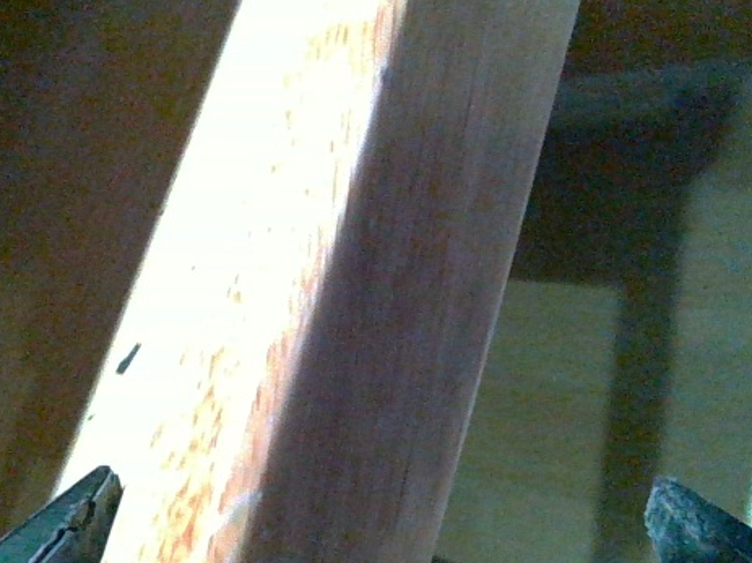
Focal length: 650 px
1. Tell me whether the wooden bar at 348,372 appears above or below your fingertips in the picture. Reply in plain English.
The wooden bar at 348,372 appears above the fingertips in the picture.
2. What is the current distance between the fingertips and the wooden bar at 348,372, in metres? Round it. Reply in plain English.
The wooden bar at 348,372 sits 0.03 m from the gripper's fingertips.
